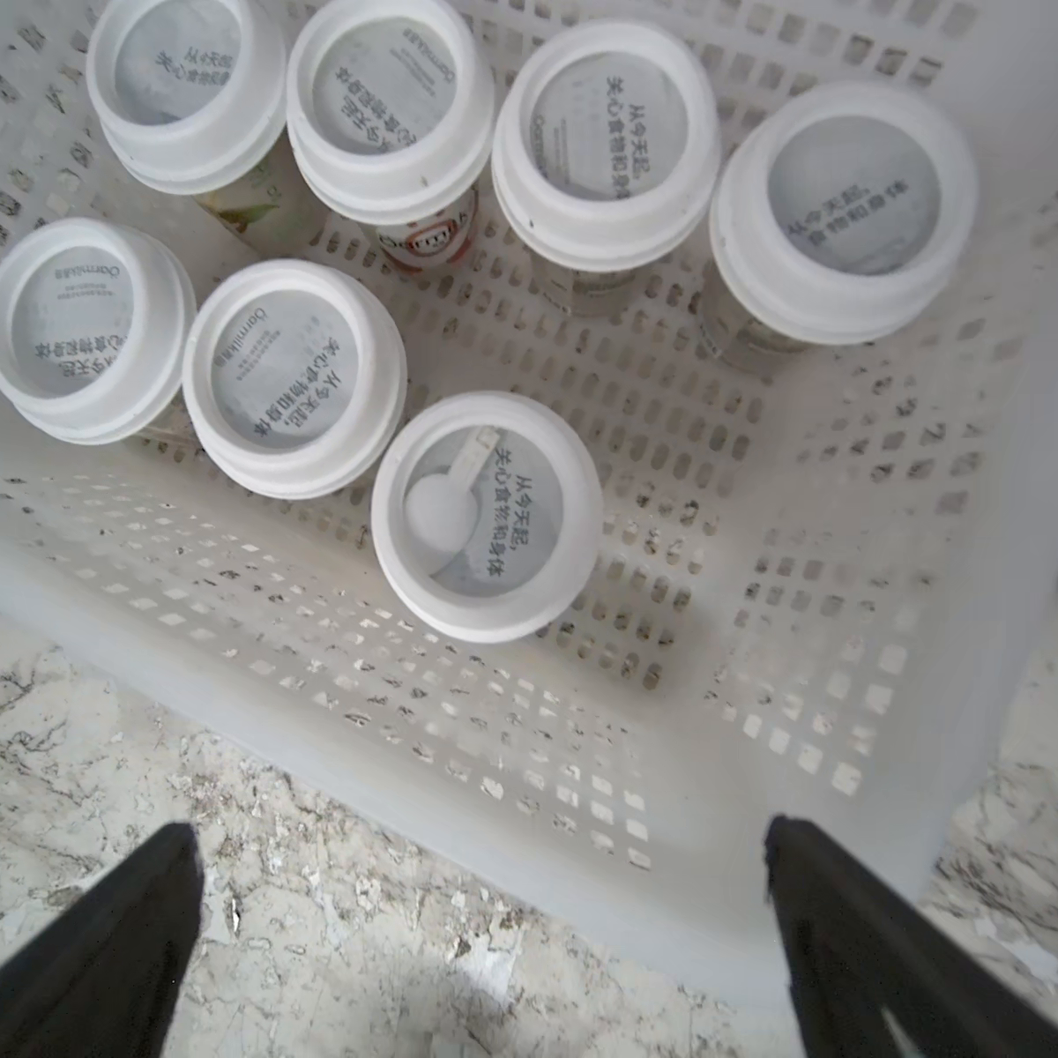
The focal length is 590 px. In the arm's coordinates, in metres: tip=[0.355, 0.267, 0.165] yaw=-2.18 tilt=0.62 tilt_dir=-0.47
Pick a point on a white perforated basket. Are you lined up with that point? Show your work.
White perforated basket: pixel (786, 651)
Going straight down, the gripper lands at: (497, 762)
Error right in the image ≈ 0.092 m
Error up in the image ≈ 0.027 m
Image right, in the arm's axes = (cos(yaw), sin(yaw)) = (cos(-2.18), sin(-2.18)) = (-0.572, -0.820)
Image up, in the arm's axes = (-sin(yaw), cos(yaw)) = (0.820, -0.572)
Move = error right × image right + error up × image up = 0.092 × (-0.572, -0.820) + 0.027 × (0.820, -0.572) = (-0.030, -0.091) m
Target = tip + move = (0.355, 0.267) + (-0.030, -0.091) = (0.325, 0.176) m
Distance to move = √((-0.030)² + (-0.091)²) = 0.096 m
Lined up (within 0.02 m)? 0.096 ≥ 0.02, so no
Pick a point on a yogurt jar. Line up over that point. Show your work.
Yogurt jar: pixel (603, 167)
Going straight down, the gripper lands at: (497, 762)
Error right in the image ≈ 0.032 m
Error up in the image ≈ 0.164 m
Image right, in the arm's axes = (cos(yaw), sin(yaw)) = (cos(-2.18), sin(-2.18)) = (-0.572, -0.820)
Image up, in the arm's axes = (-sin(yaw), cos(yaw)) = (0.820, -0.572)
Move = error right × image right + error up × image up = 0.032 × (-0.572, -0.820) + 0.164 × (0.820, -0.572) = (0.116, -0.120) m
Target = tip + move = (0.355, 0.267) + (0.116, -0.120) = (0.471, 0.147) m
Distance to move = √(0.116² + (-0.120)²) = 0.167 m
Lined up before moving (within 0.02 m)? 0.167 ≥ 0.02, so no
